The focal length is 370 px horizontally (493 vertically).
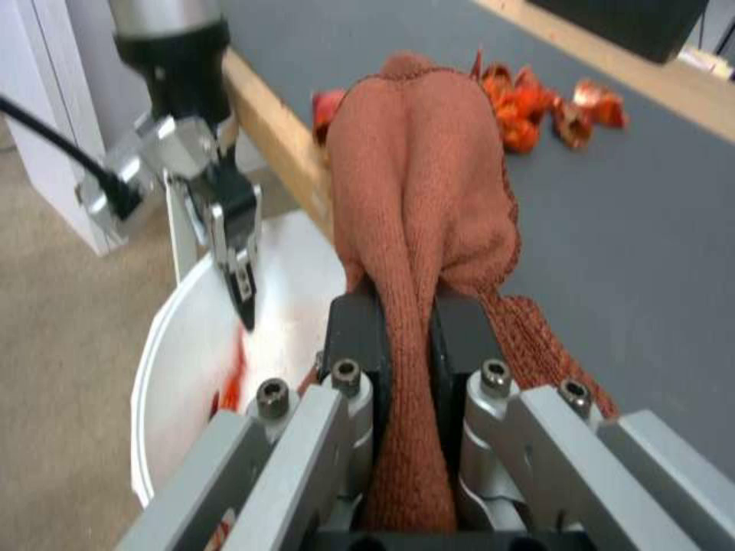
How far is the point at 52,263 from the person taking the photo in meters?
1.154

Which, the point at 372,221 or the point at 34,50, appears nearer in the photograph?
the point at 372,221

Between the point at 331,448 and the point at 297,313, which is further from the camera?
the point at 297,313

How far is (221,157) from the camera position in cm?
26.9

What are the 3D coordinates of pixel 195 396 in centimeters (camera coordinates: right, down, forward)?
(-13.5, 6.8, 29.2)

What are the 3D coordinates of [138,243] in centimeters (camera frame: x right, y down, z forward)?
(-77.7, -9.2, 125.1)

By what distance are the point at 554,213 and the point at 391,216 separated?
0.167 meters

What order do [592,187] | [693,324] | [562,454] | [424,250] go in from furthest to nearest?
[592,187] → [693,324] → [424,250] → [562,454]

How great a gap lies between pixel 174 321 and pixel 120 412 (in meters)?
0.843

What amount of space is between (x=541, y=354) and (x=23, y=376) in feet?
4.113

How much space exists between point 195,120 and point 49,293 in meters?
1.189

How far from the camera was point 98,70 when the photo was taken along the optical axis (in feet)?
3.365

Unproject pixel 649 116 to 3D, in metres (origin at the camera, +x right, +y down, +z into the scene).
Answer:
(0.303, -0.132, 0.399)

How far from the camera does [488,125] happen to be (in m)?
0.149

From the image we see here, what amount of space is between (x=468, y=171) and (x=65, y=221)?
1.554m

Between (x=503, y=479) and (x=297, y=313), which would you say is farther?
(x=297, y=313)

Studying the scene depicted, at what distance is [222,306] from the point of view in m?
0.319

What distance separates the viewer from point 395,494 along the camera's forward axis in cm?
8.6

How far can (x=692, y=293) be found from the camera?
0.724 ft

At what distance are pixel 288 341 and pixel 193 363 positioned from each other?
0.285 feet

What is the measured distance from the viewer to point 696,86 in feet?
1.689

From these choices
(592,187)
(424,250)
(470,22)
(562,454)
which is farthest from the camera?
(470,22)

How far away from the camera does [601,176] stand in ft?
0.944
